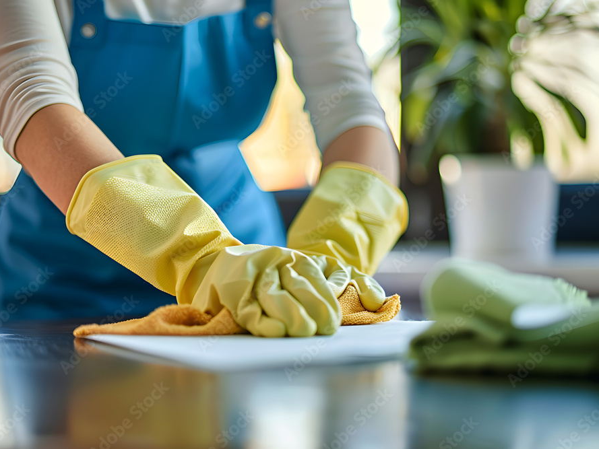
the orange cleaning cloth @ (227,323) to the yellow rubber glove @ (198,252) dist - 9.5 cm
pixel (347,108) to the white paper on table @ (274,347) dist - 52.0 cm
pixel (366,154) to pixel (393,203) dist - 8.9 cm
